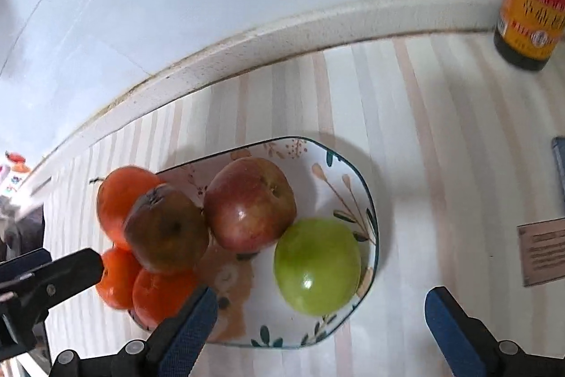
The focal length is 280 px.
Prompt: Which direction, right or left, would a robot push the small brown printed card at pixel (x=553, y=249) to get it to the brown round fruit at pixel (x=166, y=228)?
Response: left

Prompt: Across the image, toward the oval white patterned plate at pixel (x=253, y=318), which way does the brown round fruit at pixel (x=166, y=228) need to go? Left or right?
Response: right

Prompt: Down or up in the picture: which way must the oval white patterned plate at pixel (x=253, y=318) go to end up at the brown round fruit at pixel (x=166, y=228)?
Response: up

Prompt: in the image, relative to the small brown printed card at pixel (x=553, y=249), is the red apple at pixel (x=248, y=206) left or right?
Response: left

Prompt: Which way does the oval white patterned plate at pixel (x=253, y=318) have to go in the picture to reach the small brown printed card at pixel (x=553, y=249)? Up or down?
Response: up

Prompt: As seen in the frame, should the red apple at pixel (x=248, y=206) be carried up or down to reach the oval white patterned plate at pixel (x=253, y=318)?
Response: down

